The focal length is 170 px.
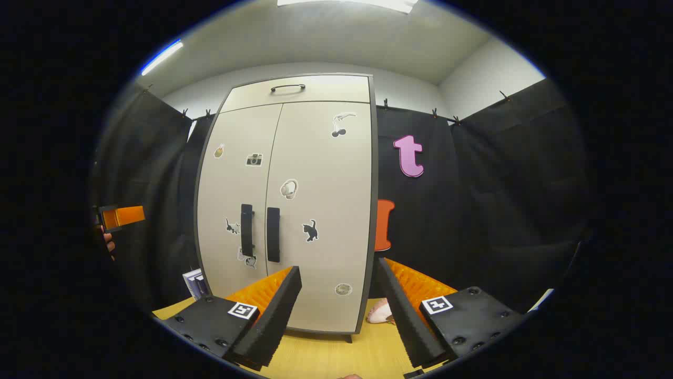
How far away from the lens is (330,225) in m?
0.388

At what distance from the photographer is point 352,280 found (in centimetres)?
37.2

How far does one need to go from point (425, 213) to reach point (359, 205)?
643 mm

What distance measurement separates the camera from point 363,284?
37.2 centimetres

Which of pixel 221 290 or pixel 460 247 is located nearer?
pixel 221 290

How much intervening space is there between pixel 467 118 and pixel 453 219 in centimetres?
89.2

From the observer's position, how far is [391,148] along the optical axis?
2.961ft

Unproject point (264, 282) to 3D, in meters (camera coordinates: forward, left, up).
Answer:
(0.106, 0.058, -0.079)

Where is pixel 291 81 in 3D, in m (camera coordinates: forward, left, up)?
(0.457, 0.165, 0.455)

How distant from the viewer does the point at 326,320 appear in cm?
36.4

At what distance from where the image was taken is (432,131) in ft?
3.041

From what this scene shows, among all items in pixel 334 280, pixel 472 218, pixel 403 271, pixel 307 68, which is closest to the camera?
pixel 403 271

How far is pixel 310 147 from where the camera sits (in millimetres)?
413

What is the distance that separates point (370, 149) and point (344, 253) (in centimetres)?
29.7

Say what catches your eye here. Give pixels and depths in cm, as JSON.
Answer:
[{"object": "shoe cabinet", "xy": [287, 205], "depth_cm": 39.7}, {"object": "drawer handle", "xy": [288, 88], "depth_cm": 45.0}]

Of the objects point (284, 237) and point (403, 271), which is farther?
point (284, 237)

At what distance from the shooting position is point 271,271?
15.12 inches

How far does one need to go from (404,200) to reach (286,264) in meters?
0.705
